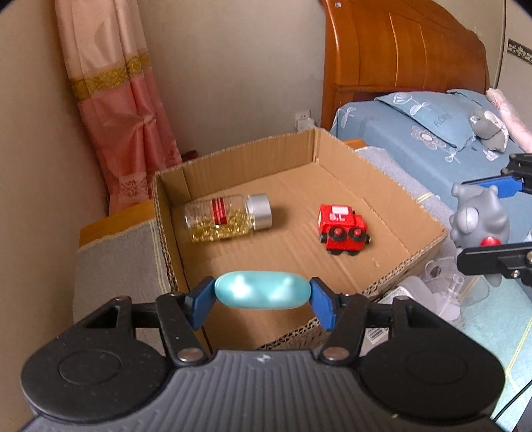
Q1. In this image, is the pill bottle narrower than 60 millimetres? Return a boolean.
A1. True

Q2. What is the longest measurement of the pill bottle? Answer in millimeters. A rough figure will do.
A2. Approximately 91 millimetres

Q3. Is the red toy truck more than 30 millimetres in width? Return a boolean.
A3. True

